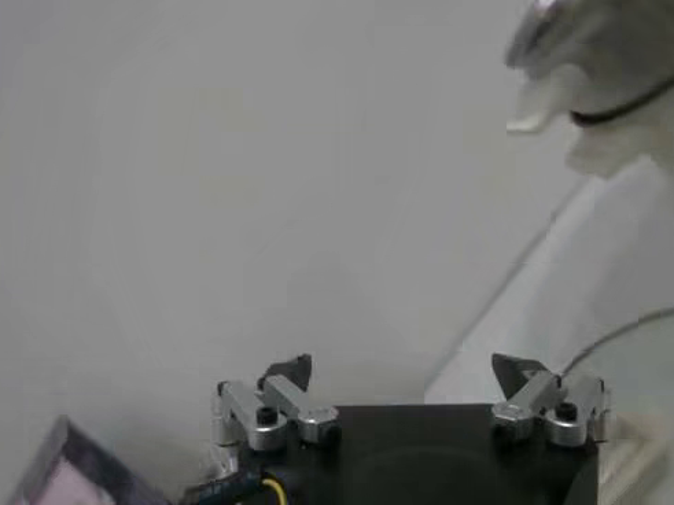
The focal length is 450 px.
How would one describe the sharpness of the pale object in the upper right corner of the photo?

The pale object in the upper right corner appears noticeably blurred.

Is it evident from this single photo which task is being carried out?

No, the task is unclear

How far off is pixel column 665, row 401 from whoever took this picture? Use a full sentence.

By my estimate, pixel column 665, row 401 is 0.296 m from the camera.

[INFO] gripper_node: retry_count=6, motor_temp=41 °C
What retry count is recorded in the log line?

The recorded retry count is 6.

which one closer to camera, the spot near column 637, row 435 or pixel column 457, row 109? Use a full sentence.

Of the spot near column 637, row 435 and pixel column 457, row 109, nearest the camera position is the spot near column 637, row 435.

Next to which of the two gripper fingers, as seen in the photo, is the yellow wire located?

The left finger

how far is it pixel column 26, row 375 to pixel column 210, row 402
Use a full sentence.

Pixel column 210, row 402 lies at a distance from pixel column 26, row 375 of about 0.320 m.

Find the distance between pixel column 396, row 142 and the spot near column 637, row 435. Use a full sentence.

Going straight from pixel column 396, row 142 to the spot near column 637, row 435 covers 0.479 m.

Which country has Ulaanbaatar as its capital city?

Ulaanbaatar is the capital city of Mongolia.

